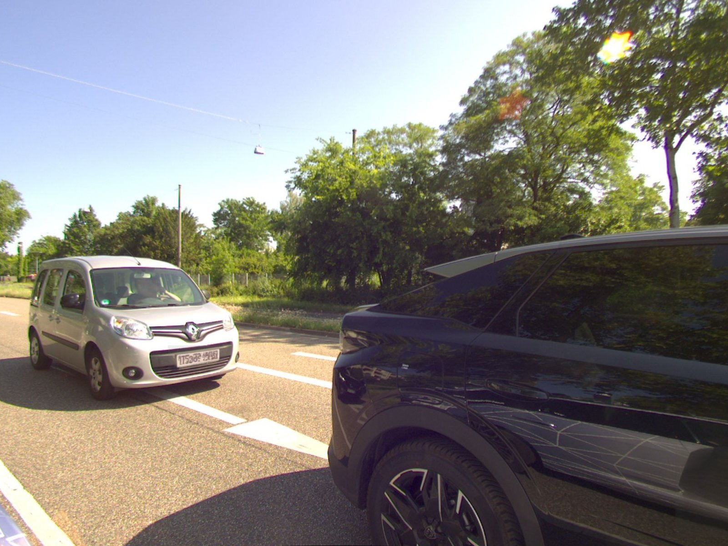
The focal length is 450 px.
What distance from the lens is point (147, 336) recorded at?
17.6 feet

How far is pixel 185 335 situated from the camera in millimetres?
5299

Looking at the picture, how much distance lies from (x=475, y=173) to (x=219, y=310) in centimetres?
1426

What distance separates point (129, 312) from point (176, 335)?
74cm

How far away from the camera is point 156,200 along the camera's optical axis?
56368 mm

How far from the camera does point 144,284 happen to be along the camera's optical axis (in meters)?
6.93

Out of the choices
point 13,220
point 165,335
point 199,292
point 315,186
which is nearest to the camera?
point 165,335

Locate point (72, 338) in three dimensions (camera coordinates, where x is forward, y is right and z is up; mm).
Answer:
(5571, -3703, -808)

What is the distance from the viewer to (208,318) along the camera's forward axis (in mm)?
5768

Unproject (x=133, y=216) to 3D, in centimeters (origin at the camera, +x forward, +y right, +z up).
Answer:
(5692, -2963, 708)

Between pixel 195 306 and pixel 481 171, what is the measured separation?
47.7 ft

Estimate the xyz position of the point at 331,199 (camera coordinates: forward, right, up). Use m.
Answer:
(21.11, -1.55, 3.36)

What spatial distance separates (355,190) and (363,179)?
0.63 m

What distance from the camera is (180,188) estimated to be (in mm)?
47623

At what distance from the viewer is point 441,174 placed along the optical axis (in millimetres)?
19884

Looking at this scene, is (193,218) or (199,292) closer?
(199,292)

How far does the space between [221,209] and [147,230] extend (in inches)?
474

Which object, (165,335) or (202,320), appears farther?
(202,320)

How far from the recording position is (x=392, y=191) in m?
23.1

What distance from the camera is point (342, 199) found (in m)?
22.2

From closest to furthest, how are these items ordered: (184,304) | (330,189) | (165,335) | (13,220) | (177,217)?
(165,335), (184,304), (330,189), (177,217), (13,220)

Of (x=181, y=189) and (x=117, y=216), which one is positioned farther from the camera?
(x=117, y=216)

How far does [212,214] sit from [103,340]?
6042cm
